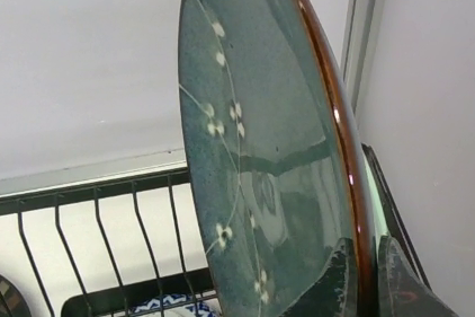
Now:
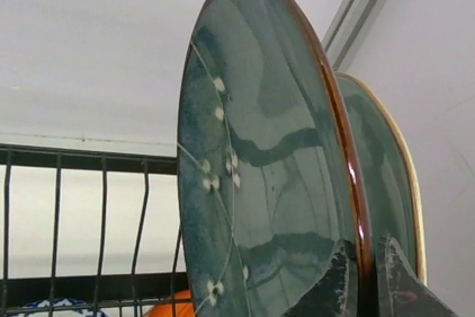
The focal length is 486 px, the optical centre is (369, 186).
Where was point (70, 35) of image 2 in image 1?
[124, 67]
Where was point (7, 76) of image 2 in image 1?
[91, 115]
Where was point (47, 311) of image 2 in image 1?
[158, 309]
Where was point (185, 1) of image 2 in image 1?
hidden
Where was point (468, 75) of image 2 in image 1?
out of view
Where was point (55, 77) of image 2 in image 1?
[127, 105]
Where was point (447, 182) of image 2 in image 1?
out of view
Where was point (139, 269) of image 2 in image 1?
hidden
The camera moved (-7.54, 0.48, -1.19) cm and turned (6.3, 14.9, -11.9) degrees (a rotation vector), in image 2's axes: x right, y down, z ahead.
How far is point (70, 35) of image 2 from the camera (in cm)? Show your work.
Match in image 1: (124, 67)
Lens distortion: small
Without the rotation = (124, 67) rotated by (-6.3, -14.9, 11.9) degrees = (-20, 37)
Parallax in x = -20 - 70 = -90 px
Pixels from centre = -20 - 369 = -389 px
Depth = (focal length * move right - pixels from centre * move ahead) / parallax = (486 * (-7.54) - (-389) * (-1.19)) / (-90) = (-3664.44 - 462.91) / (-90) = -4127.35 / (-90) = 45.9 cm
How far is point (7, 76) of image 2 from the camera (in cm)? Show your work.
Match in image 1: (91, 115)
Lens distortion: small
Without the rotation = (91, 115) rotated by (-6.3, -14.9, 11.9) degrees = (-81, 79)
Parallax in x = -81 - 7 = -88 px
Pixels from centre = -81 - 369 = -450 px
Depth = (focal length * move right - pixels from centre * move ahead) / parallax = (486 * (-7.54) - (-450) * (-1.19)) / (-88) = (-3664.44 - 535.5) / (-88) = -4199.94 / (-88) = 47.7 cm
